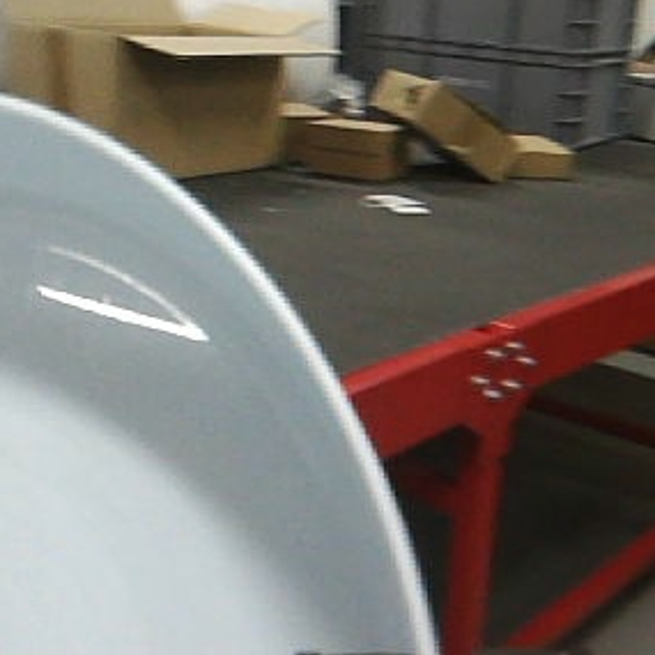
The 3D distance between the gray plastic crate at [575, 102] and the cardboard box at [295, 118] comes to 82 cm.
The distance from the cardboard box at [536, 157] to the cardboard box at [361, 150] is 37 cm.
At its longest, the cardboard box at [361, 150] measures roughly 19 cm.
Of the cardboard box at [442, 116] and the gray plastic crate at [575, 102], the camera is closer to the cardboard box.
